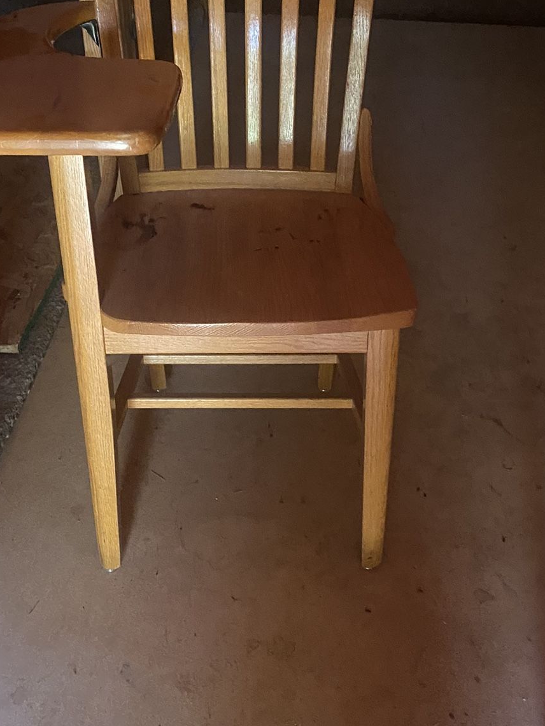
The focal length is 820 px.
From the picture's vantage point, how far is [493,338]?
1.76 meters

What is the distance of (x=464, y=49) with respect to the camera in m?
3.09

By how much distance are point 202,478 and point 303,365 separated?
14.0 inches

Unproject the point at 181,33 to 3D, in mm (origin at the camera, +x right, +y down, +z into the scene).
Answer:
(-141, -512, 1250)

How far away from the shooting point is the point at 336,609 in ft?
4.14

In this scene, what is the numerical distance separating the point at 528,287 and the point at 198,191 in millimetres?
904

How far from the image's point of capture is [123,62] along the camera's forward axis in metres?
0.91

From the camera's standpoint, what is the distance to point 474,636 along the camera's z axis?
1237 millimetres

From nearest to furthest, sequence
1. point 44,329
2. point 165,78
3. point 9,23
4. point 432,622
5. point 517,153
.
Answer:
point 165,78
point 9,23
point 432,622
point 44,329
point 517,153

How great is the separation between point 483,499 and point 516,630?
9.6 inches

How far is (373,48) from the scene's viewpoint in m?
3.10

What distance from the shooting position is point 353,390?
1339 mm

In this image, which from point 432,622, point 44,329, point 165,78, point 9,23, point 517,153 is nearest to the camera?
point 165,78

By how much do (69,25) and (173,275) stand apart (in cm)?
37

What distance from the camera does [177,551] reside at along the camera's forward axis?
1.33m

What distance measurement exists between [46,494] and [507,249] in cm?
125

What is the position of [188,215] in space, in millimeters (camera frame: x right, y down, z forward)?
(-134, -234, 1288)

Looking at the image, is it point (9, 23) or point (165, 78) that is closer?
point (165, 78)

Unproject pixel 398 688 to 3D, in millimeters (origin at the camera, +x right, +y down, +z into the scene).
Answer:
(176, 454, 1174)

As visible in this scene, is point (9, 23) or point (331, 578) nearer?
point (9, 23)

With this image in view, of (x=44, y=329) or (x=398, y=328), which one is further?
(x=44, y=329)

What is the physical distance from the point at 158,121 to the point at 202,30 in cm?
256

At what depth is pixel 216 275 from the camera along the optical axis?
3.78 feet
